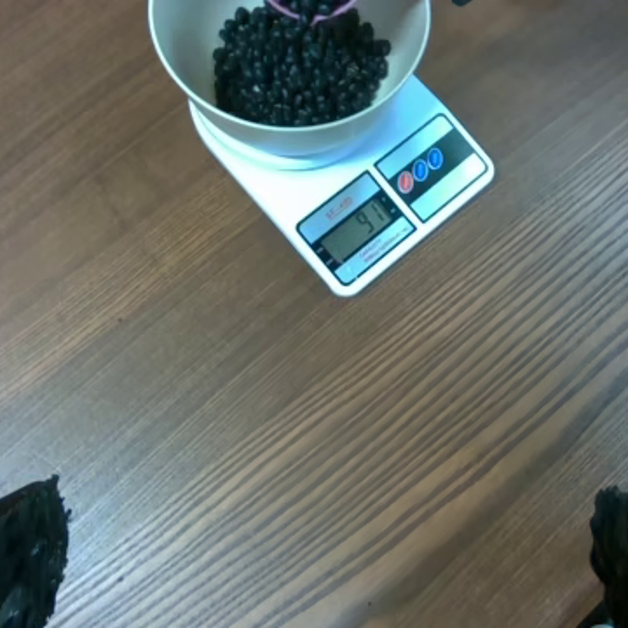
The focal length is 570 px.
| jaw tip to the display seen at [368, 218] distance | 0.317 m |
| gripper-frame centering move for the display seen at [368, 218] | right 0.018 m, then down 0.041 m |
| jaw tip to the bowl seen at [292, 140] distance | 0.282 m |
